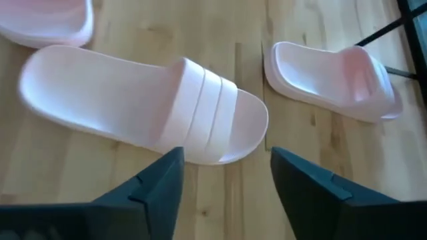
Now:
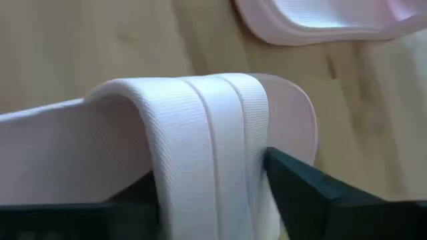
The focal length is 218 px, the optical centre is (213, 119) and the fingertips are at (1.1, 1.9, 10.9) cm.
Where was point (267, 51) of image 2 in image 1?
[274, 94]
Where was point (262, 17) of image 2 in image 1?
[274, 75]
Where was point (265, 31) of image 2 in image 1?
[273, 82]
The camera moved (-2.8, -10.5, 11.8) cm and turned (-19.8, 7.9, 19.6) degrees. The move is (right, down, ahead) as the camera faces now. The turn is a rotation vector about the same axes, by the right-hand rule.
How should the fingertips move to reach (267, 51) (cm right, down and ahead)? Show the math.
Same point in image 1: (274, 94)
Lens distortion: small
Corrected for the turn = (274, 94) rotated by (19.8, -7.9, -19.6) degrees = (222, -2)
Shift in y = -2 - 51 = -53 px
Pixels from centre = -2 - 119 = -121 px
Depth = (focal length · move down - pixels from centre · move ahead) / shift = (218 · (-10.5) - (-121) · 11.8) / (-53) = (-2289 - (-1427.8)) / (-53) = -861.2 / (-53) = 16.2 cm
Right of the camera = (x - centre x) · depth / focal length = (267 - 213) · 16.2 / 218 = 4.0 cm
Down from the camera = (y - centre y) · depth / focal length = (51 - 119) · 16.2 / 218 = -5.1 cm
Offset = (right, down, depth) - fingertips = (4.0, -5.1, 16.2) - (1.1, 1.9, 10.9) = (2.9, -7.0, 5.3) cm
Is that point where the fingertips would close? no
